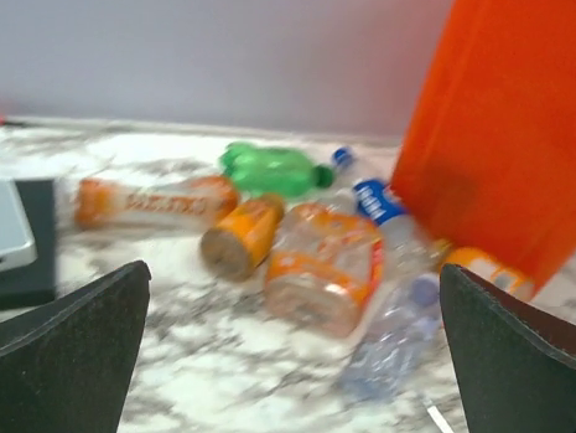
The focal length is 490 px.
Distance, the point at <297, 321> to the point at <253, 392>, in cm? About 9.0 centimetres
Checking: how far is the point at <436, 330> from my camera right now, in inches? About 20.7 inches
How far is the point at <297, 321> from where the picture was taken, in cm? About 50.0 centimetres
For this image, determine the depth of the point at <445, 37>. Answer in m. About 0.514 metres
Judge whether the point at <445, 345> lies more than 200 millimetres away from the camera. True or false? True
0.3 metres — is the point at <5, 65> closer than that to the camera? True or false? False
